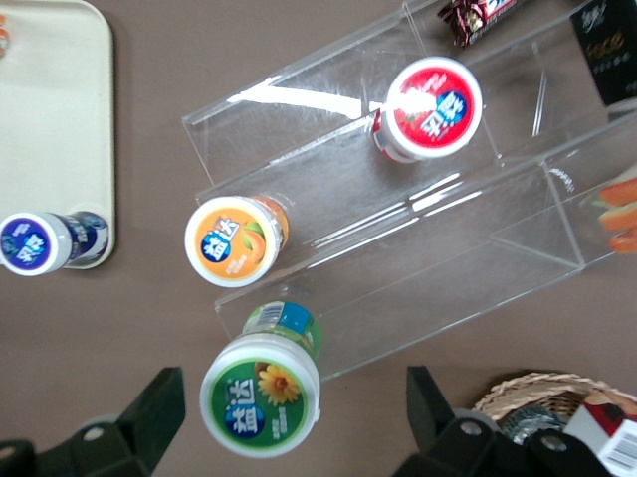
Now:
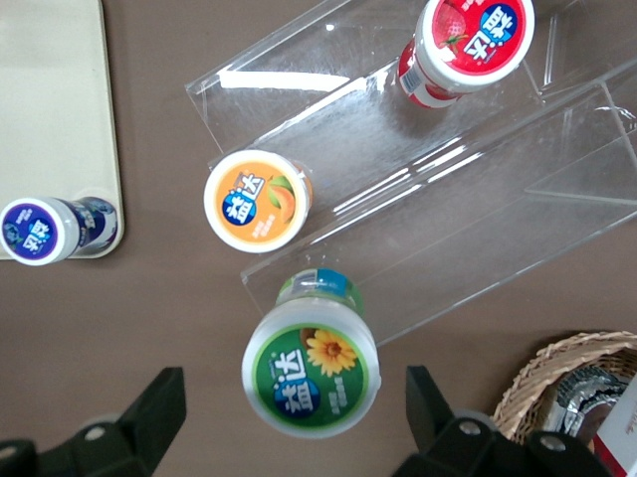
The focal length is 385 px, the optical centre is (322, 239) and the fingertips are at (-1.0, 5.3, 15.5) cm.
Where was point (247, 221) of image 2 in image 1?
[222, 258]
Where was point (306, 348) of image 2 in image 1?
[258, 379]
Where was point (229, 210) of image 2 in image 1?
[206, 248]
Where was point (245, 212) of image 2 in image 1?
[220, 251]
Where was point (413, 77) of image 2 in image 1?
[382, 137]
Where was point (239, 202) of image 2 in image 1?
[216, 242]
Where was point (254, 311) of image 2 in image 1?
[224, 334]
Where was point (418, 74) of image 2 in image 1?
[385, 136]
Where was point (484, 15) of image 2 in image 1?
[439, 99]
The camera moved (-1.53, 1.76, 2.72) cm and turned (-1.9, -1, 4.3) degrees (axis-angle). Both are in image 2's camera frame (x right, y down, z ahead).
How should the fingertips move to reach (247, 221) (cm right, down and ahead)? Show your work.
In image 1: (222, 258)
Lens distortion: small
Corrected for the turn = (222, 258) rotated by (1.9, 1, -4.3) degrees = (230, 252)
Disparity in y = 252 − 221 = 31 px
Pixels from centre = 252 − 239 = 13 px
Depth = (focal length × move down − pixels from centre × move ahead) ÷ disparity = (385 × 1.76 − 13 × 2.72) ÷ 31 = (677.6 − 35.36) ÷ 31 = 642.24 ÷ 31 = 20.7 cm
Right of the camera = (x − centre x) × depth ÷ focal length = (247 − 322) × 20.7 ÷ 385 = -4.0 cm
Down from the camera = (y − centre y) × depth ÷ focal length = (221 − 239) × 20.7 ÷ 385 = -1.0 cm
From the fingertips = (right, down, depth) − fingertips = (-4.0, -1.0, 20.7) − (-1.0, 5.3, 15.5) = (-3.0, -6.3, 5.2) cm
Between the fingers? no
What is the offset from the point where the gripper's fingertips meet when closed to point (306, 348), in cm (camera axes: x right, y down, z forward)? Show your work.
In image 1: (258, 379)
Lens distortion: small
Corrected for the turn = (258, 379) rotated by (1.9, 1, -4.3) degrees = (276, 368)
Disparity in x = 276 − 306 = -30 px
Pixels from centre = 276 − 322 = -46 px
Depth = (focal length × move right − pixels from centre × move ahead) ÷ disparity = (385 × (-1.53) − (-46) × 2.72) ÷ (-30) = (-589.05 − (-125.12)) ÷ (-30) = -463.93 ÷ (-30) = 15.5 cm
Right of the camera = (x − centre x) × depth ÷ focal length = (306 − 322) × 15.5 ÷ 385 = -0.6 cm
Down from the camera = (y − centre y) × depth ÷ focal length = (348 − 239) × 15.5 ÷ 385 = 4.4 cm
From the fingertips = (right, down, depth) − fingertips = (-0.6, 4.4, 15.5) − (-1.0, 5.3, 15.5) = (0.4, -0.9, 0.0) cm
Between the fingers? yes
